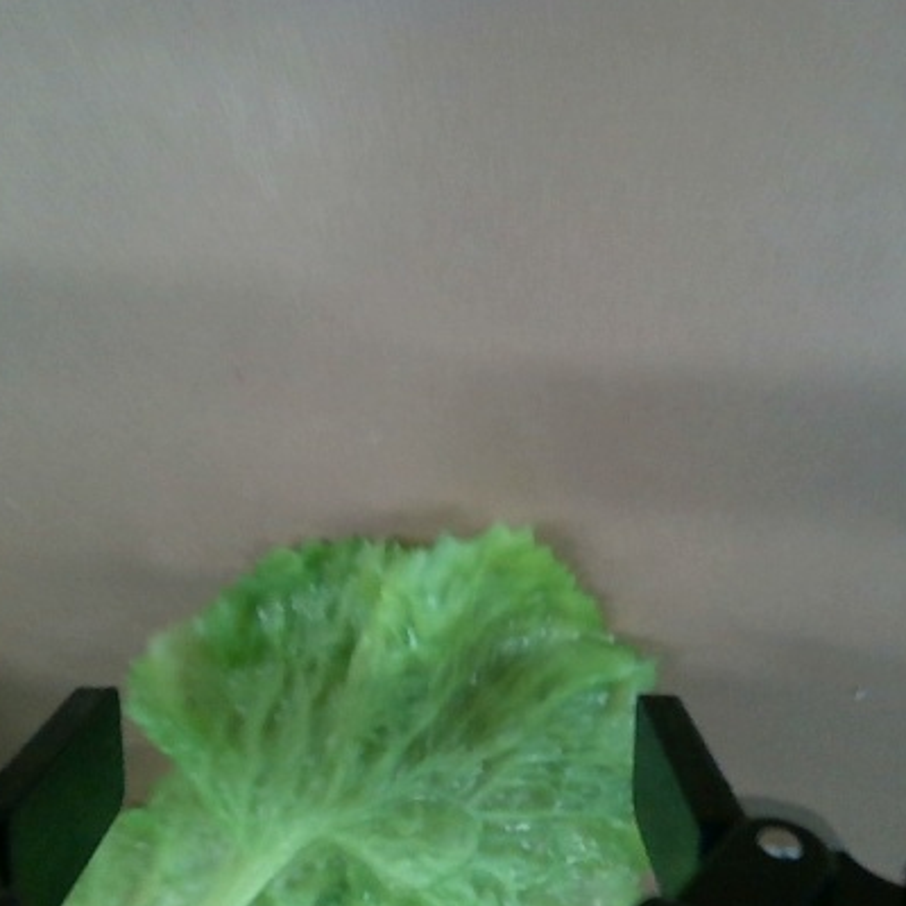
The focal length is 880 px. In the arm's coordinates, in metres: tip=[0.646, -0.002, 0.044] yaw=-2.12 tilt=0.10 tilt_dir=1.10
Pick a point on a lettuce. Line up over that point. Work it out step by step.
Lettuce: at (395, 744)
Going straight down, the gripper lands at: (407, 645)
Error right in the image ≈ -0.003 m
Error up in the image ≈ -0.022 m
Image right, in the arm's axes = (cos(yaw), sin(yaw)) = (cos(-2.12), sin(-2.12)) = (-0.522, -0.853)
Image up, in the arm's axes = (-sin(yaw), cos(yaw)) = (0.853, -0.522)
Move = error right × image right + error up × image up = -0.003 × (-0.522, -0.853) + (-0.022) × (0.853, -0.522) = (-0.017, 0.014) m
New position = tip + move = (0.646, -0.002) + (-0.017, 0.014) = (0.629, 0.012) m
Distance to move = √((-0.017)² + 0.014²) = 0.022 m
Already lined up (within 0.02 m)? 0.022 ≥ 0.02, so no
